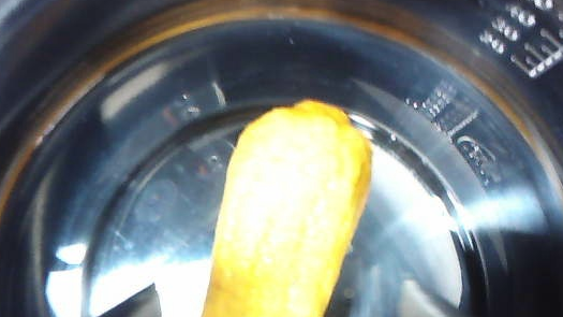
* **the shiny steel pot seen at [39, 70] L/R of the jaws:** left
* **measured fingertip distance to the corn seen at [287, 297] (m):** 0.016
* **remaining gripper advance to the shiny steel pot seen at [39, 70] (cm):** 1.6
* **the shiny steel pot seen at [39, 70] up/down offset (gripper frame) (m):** 0.057 up
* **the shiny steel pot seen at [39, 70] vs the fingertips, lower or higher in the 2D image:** higher
